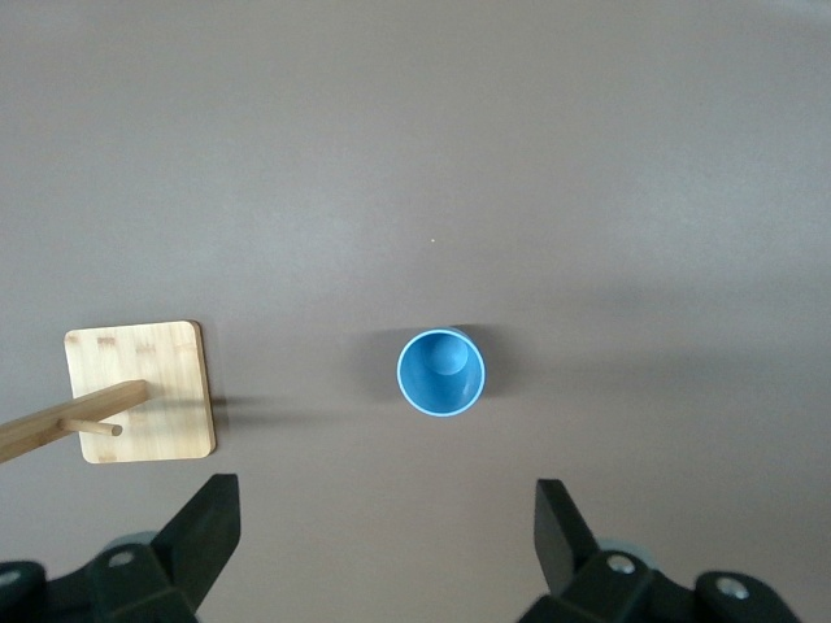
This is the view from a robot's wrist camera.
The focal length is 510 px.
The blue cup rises 8.2 centimetres from the work surface.
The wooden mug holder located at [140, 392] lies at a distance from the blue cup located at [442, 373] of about 34.1 centimetres.
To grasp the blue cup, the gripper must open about 8.4 centimetres.
